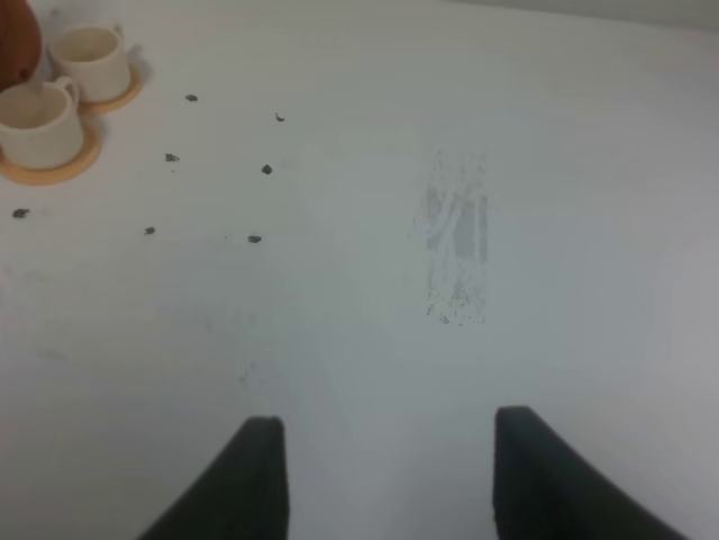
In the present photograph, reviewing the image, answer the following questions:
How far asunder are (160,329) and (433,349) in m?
0.163

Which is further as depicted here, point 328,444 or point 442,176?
point 442,176

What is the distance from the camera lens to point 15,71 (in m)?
0.467

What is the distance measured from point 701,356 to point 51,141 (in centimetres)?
43.6

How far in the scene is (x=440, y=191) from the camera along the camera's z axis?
19.38 inches

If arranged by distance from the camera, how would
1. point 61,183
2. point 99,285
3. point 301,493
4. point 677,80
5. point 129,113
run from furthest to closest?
point 677,80 > point 129,113 > point 61,183 > point 99,285 > point 301,493

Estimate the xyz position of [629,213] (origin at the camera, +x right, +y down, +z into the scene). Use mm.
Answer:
(189, -41, 487)

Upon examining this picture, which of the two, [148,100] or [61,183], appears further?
[148,100]

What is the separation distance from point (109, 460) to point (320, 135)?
28.0 cm

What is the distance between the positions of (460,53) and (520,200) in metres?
0.183

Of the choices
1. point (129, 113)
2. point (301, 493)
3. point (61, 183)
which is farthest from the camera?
point (129, 113)

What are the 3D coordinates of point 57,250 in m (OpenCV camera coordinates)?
(-0.194, -0.013, 0.441)

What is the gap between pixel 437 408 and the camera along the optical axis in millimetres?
384

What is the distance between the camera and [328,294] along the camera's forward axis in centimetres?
42.9

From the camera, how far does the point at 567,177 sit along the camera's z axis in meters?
0.508

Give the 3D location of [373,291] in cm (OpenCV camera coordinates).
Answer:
(0.7, 1.3, 43.2)

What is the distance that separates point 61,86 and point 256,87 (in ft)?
0.480

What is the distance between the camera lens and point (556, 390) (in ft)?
1.293

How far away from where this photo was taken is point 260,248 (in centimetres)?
45.1

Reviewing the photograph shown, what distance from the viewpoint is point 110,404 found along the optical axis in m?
0.376

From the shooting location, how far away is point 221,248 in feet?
1.473

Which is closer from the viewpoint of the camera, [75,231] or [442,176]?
[75,231]

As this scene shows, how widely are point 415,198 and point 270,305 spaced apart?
0.443 feet
